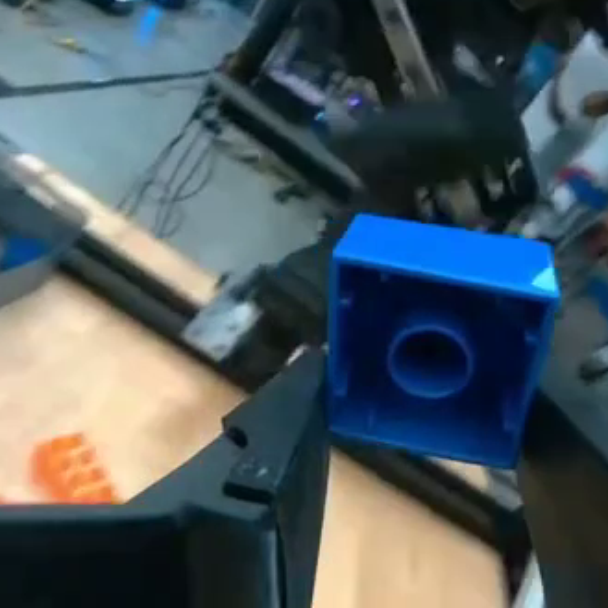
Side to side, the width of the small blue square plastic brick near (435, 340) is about 31 millimetres.
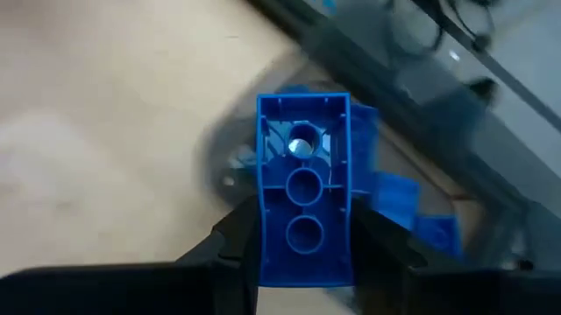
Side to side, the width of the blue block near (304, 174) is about 31 millimetres.
